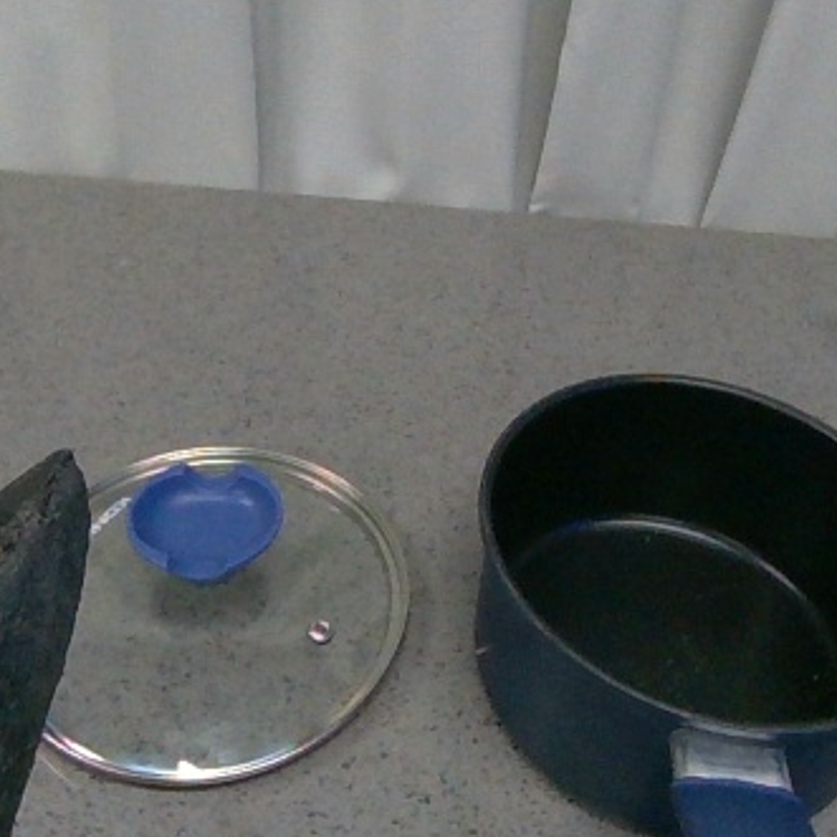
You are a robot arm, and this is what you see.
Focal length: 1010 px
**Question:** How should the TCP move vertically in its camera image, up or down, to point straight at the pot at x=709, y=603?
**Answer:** Down

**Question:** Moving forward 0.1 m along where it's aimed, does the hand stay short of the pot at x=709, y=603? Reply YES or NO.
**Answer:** YES

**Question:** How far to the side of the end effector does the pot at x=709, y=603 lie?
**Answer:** 0.119 m right

